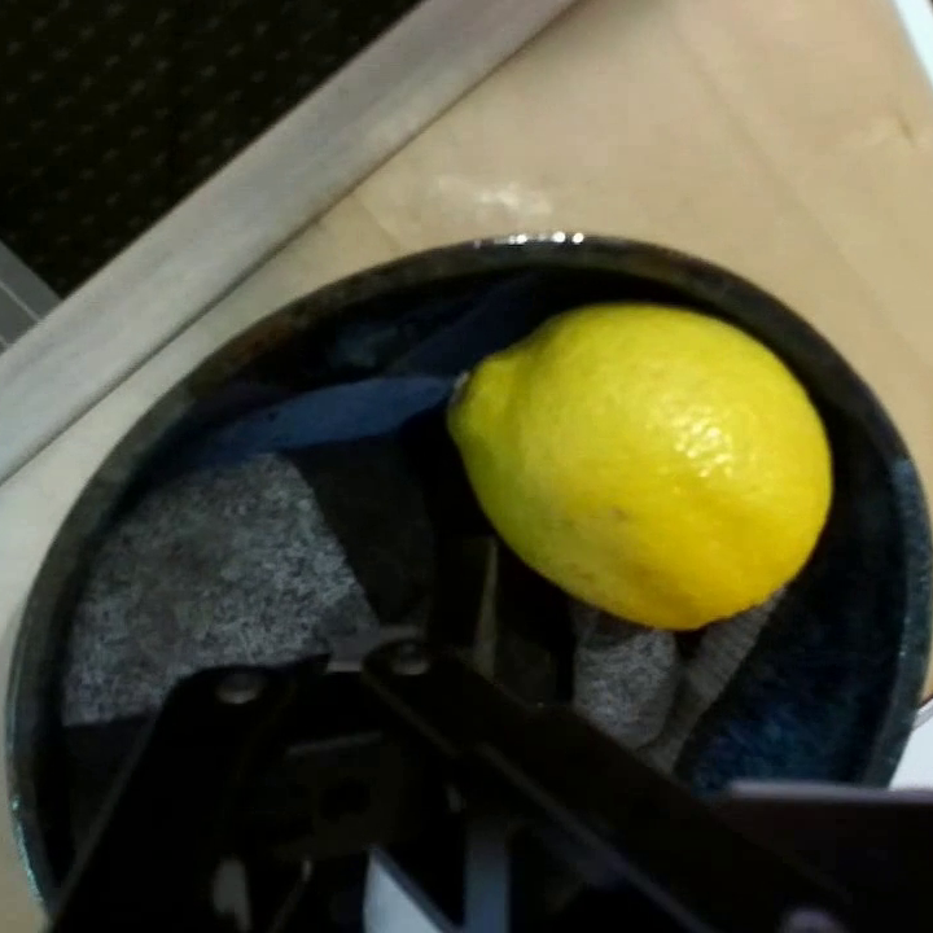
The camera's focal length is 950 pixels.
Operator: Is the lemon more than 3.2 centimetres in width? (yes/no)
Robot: yes
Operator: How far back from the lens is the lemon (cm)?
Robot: 16.8
